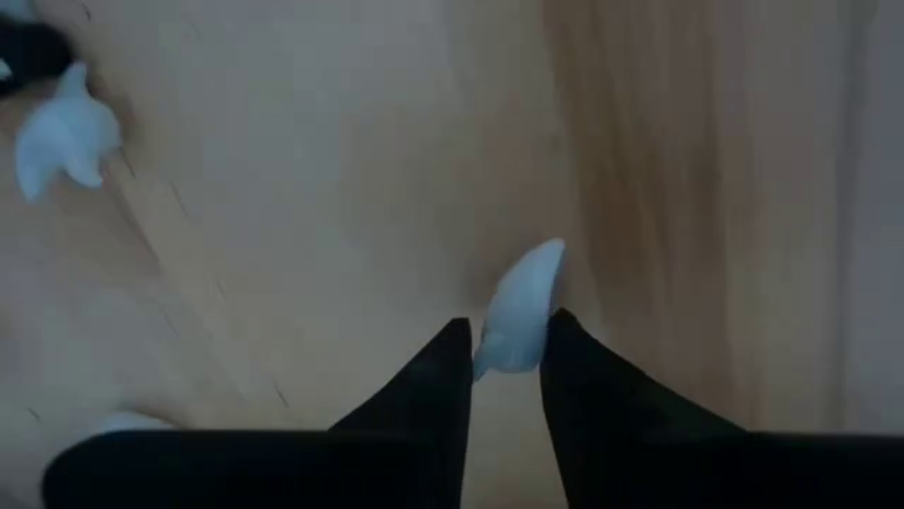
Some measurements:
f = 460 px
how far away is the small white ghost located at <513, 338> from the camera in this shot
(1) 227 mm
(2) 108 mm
2
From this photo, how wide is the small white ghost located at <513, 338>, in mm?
14 mm
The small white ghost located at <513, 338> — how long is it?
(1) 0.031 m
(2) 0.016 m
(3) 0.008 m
1
